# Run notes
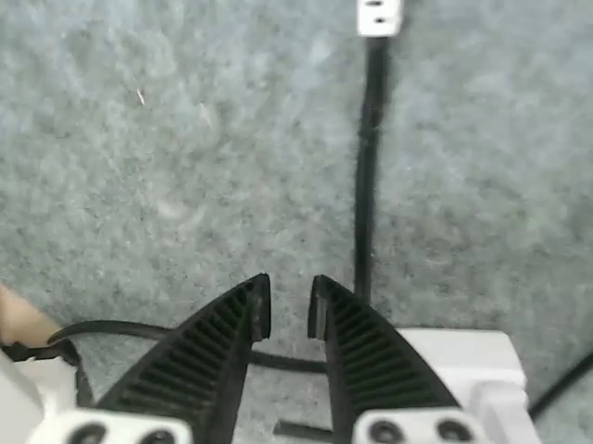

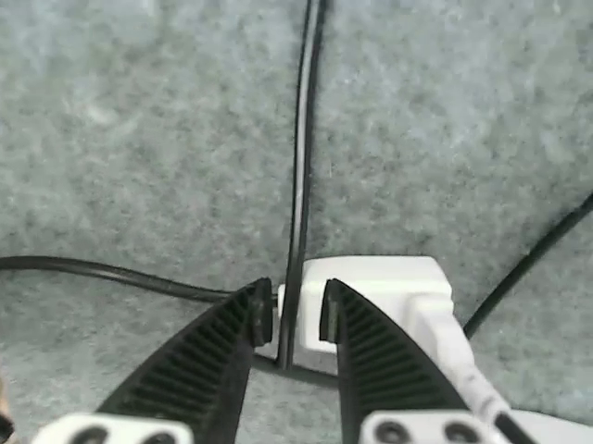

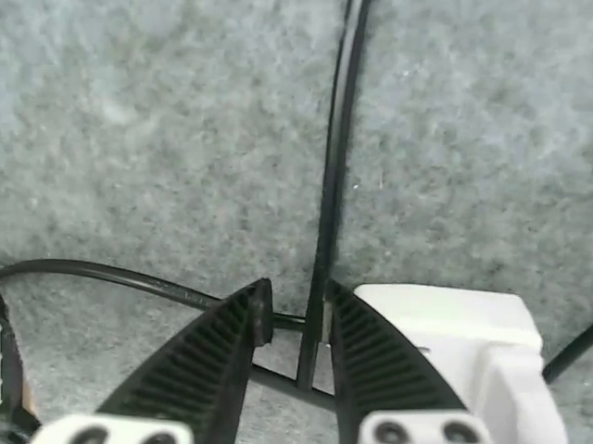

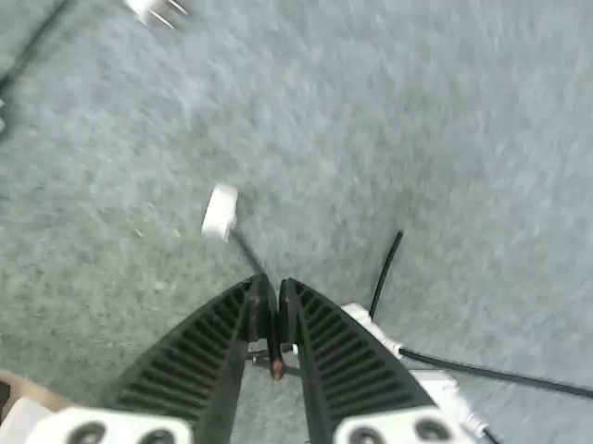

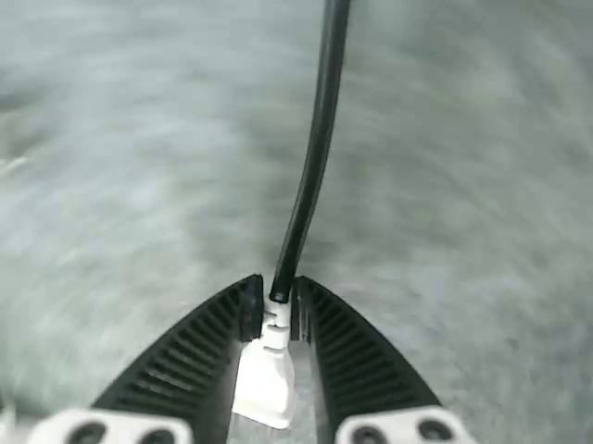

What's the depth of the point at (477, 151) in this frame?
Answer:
about 119mm
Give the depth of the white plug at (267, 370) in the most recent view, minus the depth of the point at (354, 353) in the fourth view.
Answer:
39mm
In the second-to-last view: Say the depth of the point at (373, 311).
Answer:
about 319mm
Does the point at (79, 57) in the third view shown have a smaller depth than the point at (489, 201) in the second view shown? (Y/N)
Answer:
Y
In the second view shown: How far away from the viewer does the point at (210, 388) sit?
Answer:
about 86mm
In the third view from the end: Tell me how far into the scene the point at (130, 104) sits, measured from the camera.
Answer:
about 114mm
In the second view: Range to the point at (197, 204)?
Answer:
about 144mm
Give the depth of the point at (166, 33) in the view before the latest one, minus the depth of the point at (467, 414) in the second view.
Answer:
171mm
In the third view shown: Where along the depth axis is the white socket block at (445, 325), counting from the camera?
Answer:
about 110mm
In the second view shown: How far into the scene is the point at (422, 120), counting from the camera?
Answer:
about 133mm
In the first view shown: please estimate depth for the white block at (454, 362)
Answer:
about 138mm
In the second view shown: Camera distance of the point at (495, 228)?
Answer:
about 150mm
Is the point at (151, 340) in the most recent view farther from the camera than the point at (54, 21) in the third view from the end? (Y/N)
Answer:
Y
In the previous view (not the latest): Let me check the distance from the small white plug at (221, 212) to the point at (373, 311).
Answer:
about 138mm
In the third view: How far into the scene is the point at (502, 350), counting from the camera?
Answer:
about 108mm
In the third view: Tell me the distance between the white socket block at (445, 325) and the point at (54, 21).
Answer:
about 128mm
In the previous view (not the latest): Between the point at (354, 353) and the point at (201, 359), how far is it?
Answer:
about 35mm
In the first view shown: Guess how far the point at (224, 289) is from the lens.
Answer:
about 153mm
